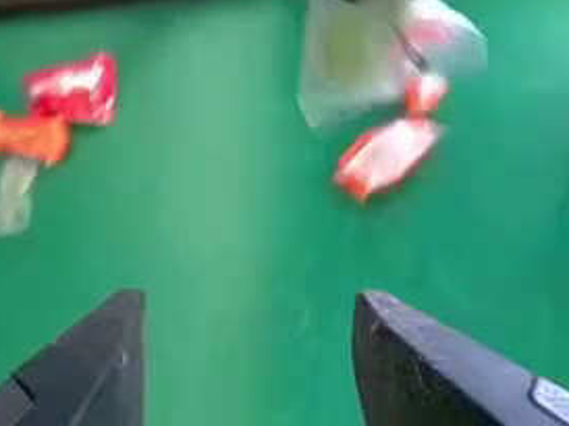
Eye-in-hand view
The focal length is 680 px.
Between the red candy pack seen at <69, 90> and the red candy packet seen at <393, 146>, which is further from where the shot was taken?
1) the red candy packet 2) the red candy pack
2)
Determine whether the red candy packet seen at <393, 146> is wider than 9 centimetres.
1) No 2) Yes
1)
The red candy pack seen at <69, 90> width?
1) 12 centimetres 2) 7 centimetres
2)
